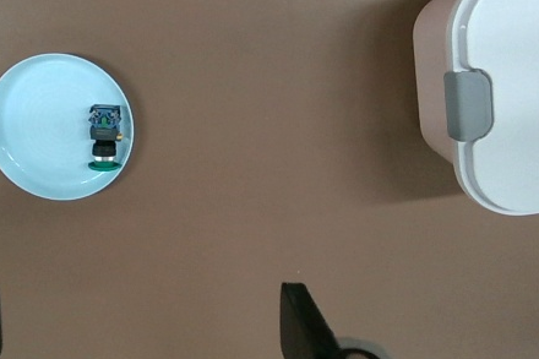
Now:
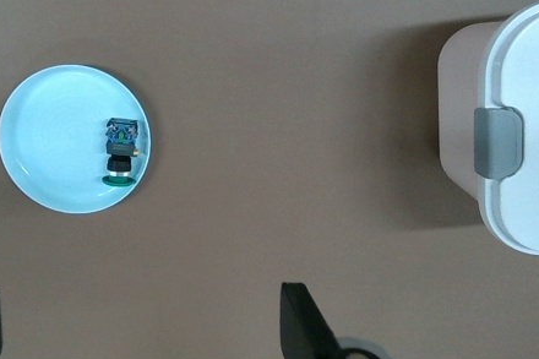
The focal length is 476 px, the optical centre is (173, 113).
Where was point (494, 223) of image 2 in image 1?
[469, 186]
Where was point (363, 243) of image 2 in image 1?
[349, 217]
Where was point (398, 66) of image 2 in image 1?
[374, 40]
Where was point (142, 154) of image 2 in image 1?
[126, 139]
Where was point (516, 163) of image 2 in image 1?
[487, 124]
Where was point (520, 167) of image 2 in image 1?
[490, 128]
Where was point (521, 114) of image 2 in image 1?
[488, 75]
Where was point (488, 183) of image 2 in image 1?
[461, 146]
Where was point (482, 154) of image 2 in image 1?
[453, 118]
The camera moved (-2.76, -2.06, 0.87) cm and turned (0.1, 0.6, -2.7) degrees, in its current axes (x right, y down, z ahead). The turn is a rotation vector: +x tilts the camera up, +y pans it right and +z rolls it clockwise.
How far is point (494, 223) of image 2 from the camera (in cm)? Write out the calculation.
Match in image 1: (469, 186)
Lens distortion: small
Without the rotation = (469, 186) rotated by (-0.1, -0.6, 2.7) degrees = (458, 200)
Disparity in x = 458 − 494 = -36 px
Pixels from centre = 458 − 173 = 285 px
Depth = (focal length × move right − pixels from centre × move ahead) ÷ disparity = (476 × (-2.76) − 285 × 0.87) ÷ (-36) = (-1313.76 − 247.95) ÷ (-36) = -1561.71 ÷ (-36) = 43.4 cm
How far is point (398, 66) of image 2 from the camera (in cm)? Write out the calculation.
Match in image 1: (374, 40)
Lens distortion: small
Without the rotation = (374, 40) rotated by (-0.1, -0.6, 2.7) degrees = (371, 51)
Disparity in x = 371 − 398 = -27 px
Pixels from centre = 371 − 173 = 198 px
Depth = (focal length × move right − pixels from centre × move ahead) ÷ disparity = (476 × (-2.76) − 198 × 0.87) ÷ (-27) = (-1313.76 − 172.26) ÷ (-27) = -1486.02 ÷ (-27) = 55.0 cm
